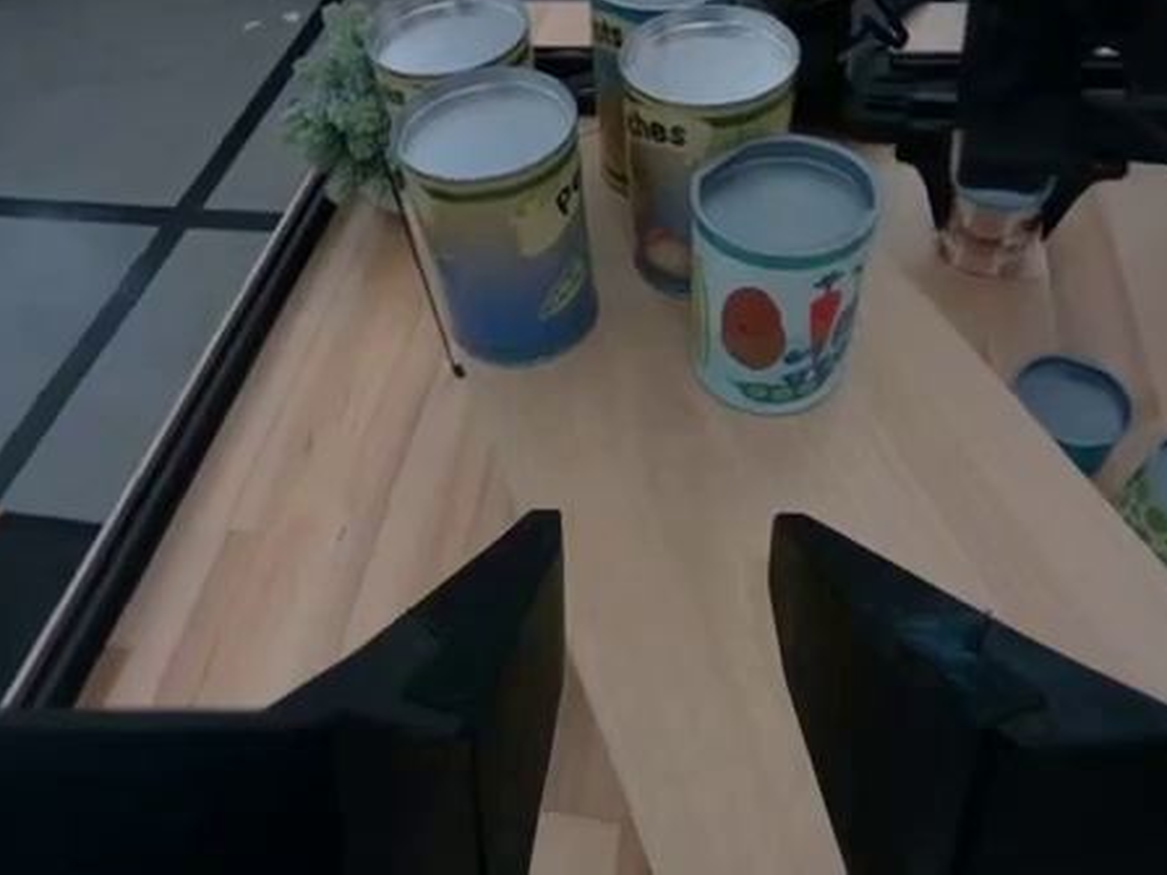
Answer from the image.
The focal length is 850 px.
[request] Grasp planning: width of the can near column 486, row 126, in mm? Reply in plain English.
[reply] In reality, the can near column 486, row 126 is 60 mm wide.
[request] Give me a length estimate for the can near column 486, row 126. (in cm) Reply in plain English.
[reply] The true length of the can near column 486, row 126, not its pixel size, is 11.5 cm.
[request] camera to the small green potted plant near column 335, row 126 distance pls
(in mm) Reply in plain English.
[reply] From the viewpoint of this photo, the small green potted plant near column 335, row 126 is 563 mm away.
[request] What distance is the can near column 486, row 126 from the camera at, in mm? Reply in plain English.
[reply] In camera coordinates, the can near column 486, row 126 has a depth of 301 mm.
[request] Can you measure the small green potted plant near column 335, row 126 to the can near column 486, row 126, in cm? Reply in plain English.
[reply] Measured point to point, the small green potted plant near column 335, row 126 and the can near column 486, row 126 are 31.0 cm apart.
